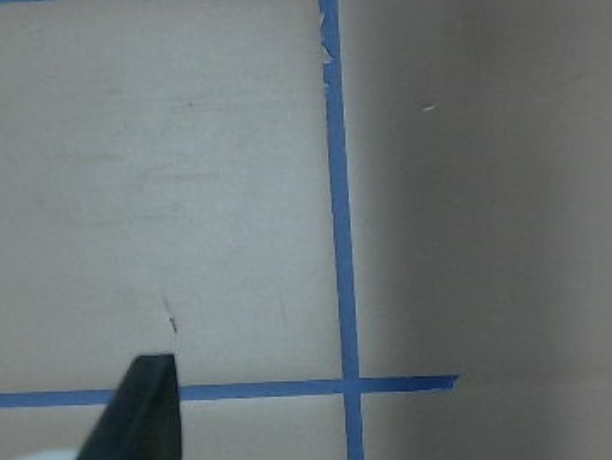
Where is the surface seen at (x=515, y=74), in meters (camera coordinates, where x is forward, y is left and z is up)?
(0.413, -0.111, 0.082)

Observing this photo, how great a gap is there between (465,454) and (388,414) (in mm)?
54

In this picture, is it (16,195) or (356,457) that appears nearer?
(16,195)

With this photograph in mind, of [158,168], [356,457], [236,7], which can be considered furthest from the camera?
[356,457]

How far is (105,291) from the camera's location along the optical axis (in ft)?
1.544

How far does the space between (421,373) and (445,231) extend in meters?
0.089

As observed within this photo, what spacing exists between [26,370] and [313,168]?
21.3cm

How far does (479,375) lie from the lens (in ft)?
1.545

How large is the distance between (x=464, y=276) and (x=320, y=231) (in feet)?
0.280

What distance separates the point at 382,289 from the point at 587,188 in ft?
0.418

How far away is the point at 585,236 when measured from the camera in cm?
43.9

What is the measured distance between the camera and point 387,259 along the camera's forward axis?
1.482 ft

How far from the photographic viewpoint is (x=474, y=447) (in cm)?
48.6

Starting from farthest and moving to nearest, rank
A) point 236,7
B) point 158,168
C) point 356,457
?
point 356,457, point 158,168, point 236,7

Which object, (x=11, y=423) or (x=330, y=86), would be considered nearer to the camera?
(x=330, y=86)

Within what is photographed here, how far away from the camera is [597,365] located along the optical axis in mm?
463

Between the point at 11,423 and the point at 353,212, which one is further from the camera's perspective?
the point at 11,423

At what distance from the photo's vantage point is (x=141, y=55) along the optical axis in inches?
16.73

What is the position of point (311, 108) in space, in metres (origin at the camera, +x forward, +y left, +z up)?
(0.427, -0.003, 0.065)

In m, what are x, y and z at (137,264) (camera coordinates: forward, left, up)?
(0.463, 0.095, -0.019)

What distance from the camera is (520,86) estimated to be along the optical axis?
16.33 inches

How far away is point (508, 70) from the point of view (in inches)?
16.24

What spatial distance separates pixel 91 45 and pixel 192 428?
0.764 ft
